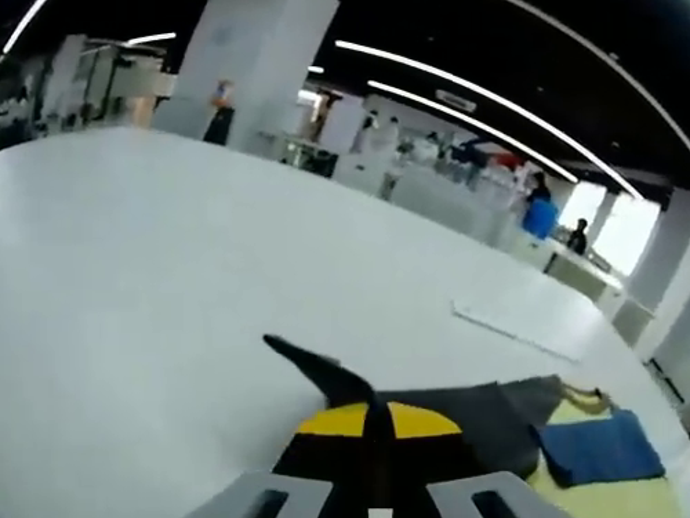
Q1. Which of the spot at pixel <559, 477> and the spot at pixel <255, 50> is at the front, depth-wise?
A1. spot at pixel <559, 477>

Q2. what depth is the spot at pixel <612, 210> at
Report lengths in millimeters. Just the number.
A2. 3894

Q3. Of the spot at pixel <583, 194> and the spot at pixel <453, 196>, which is a longer way from the camera?
A3. spot at pixel <583, 194>

Q4. How long would a straight line from the spot at pixel <453, 196> to the spot at pixel <359, 363> be? Report lengths in millimeters. Just the number.
A4. 908

Q5. Range to the spot at pixel <359, 363>? Report lengths in millimeters. Just the number.
A5. 281

Q6. Could you estimate how far the spot at pixel <135, 394> is from the camera? Report lengths in millimeters. Just the number.
A6. 165

